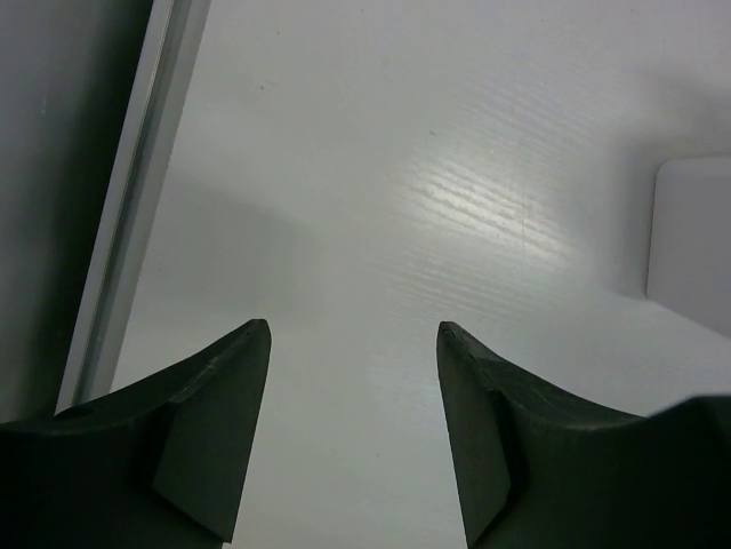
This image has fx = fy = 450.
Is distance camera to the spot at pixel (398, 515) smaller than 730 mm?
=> yes
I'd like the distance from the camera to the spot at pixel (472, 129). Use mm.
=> 247 mm
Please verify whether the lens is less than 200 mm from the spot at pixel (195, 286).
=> no
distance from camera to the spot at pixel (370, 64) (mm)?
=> 232 mm
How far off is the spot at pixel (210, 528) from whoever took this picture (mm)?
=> 98 mm
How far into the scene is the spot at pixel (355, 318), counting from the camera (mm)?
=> 269 mm
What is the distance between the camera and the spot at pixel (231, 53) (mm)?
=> 223 mm
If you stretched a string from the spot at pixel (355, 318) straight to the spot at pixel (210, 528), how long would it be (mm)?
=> 176 mm
